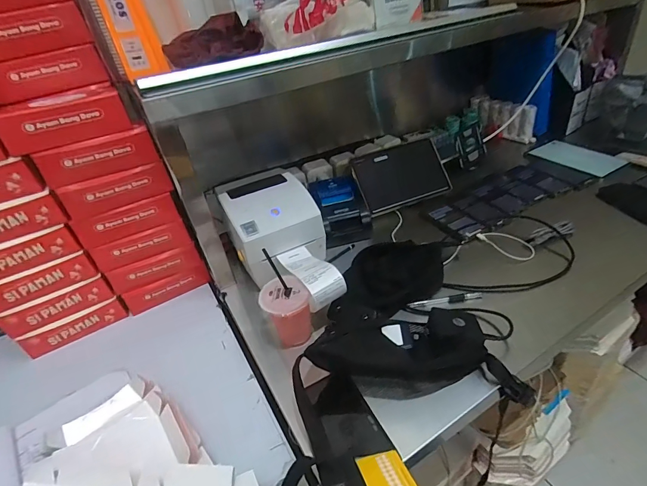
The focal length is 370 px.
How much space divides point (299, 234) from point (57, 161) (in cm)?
42.2

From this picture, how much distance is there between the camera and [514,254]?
2.652 ft

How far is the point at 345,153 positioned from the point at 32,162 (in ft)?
2.593

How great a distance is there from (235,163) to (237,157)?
32 mm

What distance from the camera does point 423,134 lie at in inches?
52.74

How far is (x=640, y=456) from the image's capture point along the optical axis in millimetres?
1190

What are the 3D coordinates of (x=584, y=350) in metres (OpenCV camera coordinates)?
(0.634, 0.260, 0.858)

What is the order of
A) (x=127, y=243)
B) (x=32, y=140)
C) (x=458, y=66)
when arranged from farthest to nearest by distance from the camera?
(x=458, y=66), (x=127, y=243), (x=32, y=140)

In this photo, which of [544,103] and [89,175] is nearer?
[89,175]

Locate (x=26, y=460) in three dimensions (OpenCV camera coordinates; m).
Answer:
(-0.450, 0.330, 0.600)

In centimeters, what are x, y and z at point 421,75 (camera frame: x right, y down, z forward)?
(39.7, -67.3, 146.8)

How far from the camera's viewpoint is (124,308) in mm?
830

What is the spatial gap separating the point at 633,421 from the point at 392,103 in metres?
1.466

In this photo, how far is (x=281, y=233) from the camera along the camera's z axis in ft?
2.459

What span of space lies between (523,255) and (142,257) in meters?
0.819

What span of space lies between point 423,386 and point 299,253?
1.128 ft

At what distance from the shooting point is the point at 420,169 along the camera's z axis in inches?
40.93

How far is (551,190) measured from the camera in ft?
3.274

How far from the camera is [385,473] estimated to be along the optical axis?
393mm

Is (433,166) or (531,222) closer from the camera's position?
(531,222)

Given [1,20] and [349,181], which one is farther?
[349,181]

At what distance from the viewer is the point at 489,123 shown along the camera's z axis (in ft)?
4.463

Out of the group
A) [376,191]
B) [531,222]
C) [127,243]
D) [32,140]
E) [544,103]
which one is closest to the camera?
[32,140]
